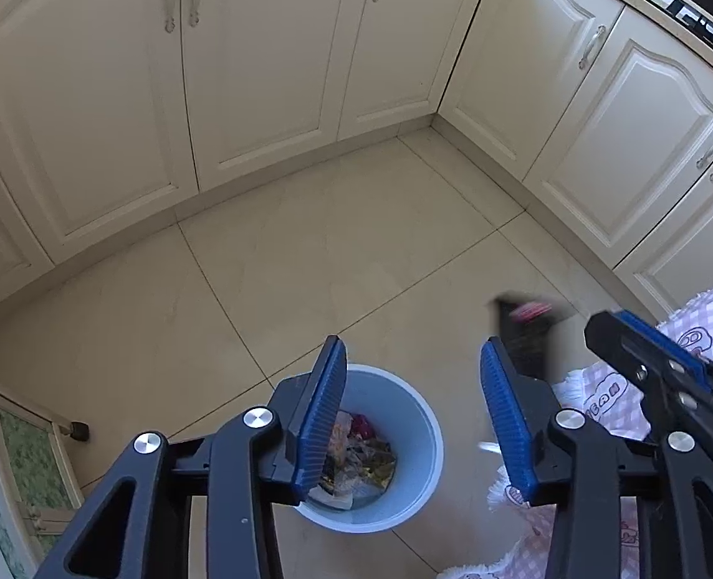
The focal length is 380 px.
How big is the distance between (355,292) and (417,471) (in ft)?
1.575

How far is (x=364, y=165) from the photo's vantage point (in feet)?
3.771

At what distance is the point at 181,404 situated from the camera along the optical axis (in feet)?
2.388

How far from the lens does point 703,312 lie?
30.1 centimetres

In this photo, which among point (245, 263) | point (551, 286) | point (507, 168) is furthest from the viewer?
point (507, 168)

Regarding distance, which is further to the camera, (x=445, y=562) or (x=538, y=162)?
(x=538, y=162)

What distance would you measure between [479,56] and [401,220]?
1.909 feet

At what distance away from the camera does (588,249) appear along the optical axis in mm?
1032

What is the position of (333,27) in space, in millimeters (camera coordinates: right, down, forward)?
(-71, -580, 721)

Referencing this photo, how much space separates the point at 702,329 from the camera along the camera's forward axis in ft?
0.947

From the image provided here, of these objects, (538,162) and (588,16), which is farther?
(538,162)

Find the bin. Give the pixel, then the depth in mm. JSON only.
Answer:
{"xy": [378, 468], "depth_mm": 653}

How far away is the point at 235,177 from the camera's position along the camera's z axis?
93.6 cm

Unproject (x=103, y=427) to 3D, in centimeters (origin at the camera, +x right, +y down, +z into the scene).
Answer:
(-55.7, 30.8, 66.5)

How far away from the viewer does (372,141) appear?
118.8 cm

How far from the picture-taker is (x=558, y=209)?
3.454ft

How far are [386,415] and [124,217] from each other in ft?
2.352

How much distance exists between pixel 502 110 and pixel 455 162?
25.3cm
